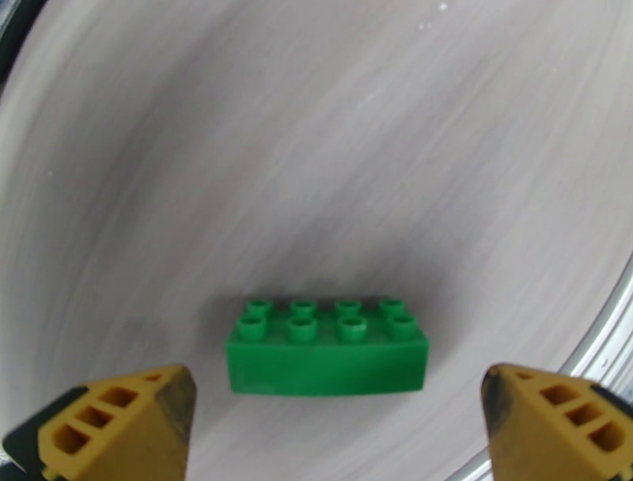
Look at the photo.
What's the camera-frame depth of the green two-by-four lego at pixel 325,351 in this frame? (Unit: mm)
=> Looks like 93 mm.
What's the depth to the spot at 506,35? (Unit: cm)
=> It's about 11.0 cm away.
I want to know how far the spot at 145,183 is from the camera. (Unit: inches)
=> Maybe 4.5 in.
